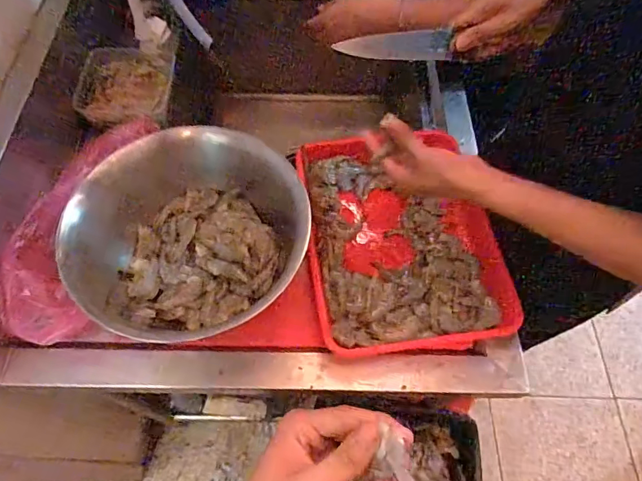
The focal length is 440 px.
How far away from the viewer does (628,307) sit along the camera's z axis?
5.169 feet

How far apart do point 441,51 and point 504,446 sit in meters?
1.24

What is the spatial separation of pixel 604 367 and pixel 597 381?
6.4 centimetres

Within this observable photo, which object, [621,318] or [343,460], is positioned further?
[621,318]

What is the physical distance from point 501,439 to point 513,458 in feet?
0.19

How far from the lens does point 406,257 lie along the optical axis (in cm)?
66.2

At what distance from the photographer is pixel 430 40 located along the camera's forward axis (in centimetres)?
55.1

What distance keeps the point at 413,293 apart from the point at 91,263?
0.45m

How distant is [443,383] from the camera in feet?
1.96

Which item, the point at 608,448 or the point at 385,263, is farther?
the point at 608,448

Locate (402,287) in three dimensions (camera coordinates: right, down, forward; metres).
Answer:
(0.119, 0.069, 0.638)

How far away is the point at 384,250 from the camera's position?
671 mm

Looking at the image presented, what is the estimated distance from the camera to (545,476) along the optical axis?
131.6cm

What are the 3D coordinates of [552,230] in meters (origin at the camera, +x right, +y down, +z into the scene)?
(0.249, -0.011, 0.478)

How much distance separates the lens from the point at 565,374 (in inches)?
57.35

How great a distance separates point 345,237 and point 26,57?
0.54 metres

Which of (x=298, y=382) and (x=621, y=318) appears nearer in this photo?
(x=298, y=382)

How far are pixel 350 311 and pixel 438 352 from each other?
13.1 centimetres

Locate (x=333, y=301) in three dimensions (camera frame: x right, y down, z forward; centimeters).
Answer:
(1.8, 8.8, 63.0)

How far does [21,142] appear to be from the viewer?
0.60 m

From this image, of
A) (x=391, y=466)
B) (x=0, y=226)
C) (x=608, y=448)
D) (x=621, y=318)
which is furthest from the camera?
(x=621, y=318)

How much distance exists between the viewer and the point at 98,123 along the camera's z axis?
74.8cm

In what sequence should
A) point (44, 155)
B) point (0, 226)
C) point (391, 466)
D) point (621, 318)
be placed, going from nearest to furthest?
point (391, 466)
point (0, 226)
point (44, 155)
point (621, 318)
